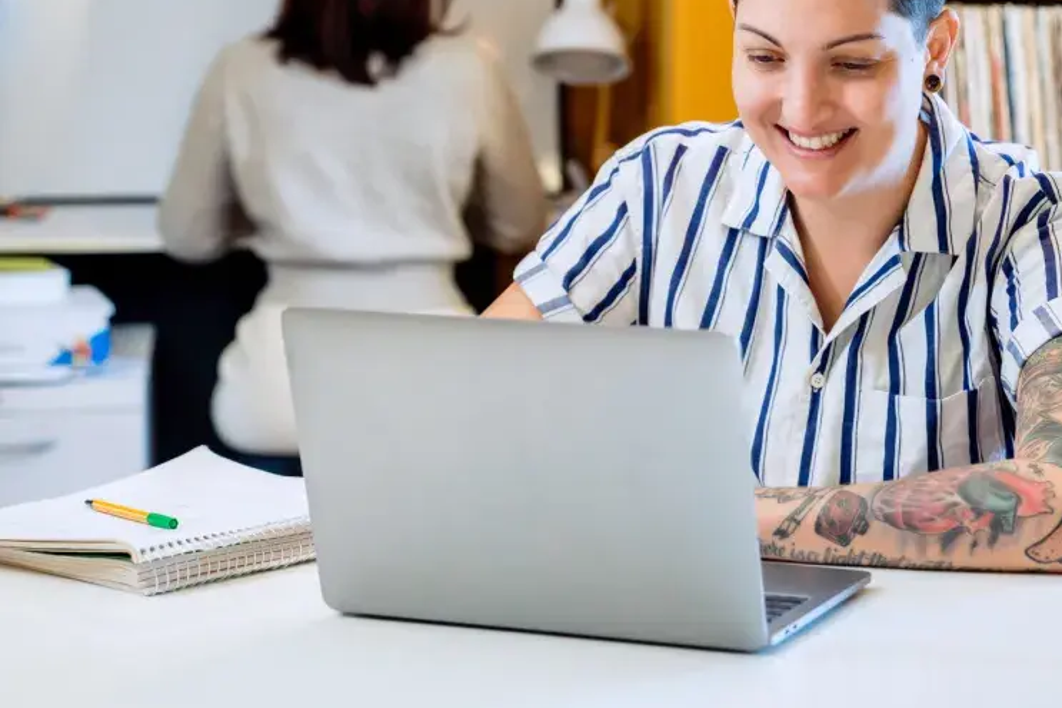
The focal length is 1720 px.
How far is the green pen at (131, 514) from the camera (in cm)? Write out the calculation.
Edge pixels: (85, 503), (178, 525)
Physical size parallel to the image plane ≈ 7.8 cm
Size in the image = √((178 - 85)² + (525 - 503)²) = 96 px
Depth = focal length · physical size / size in the image = 1720 · 7.8 / 96 = 139.8 cm
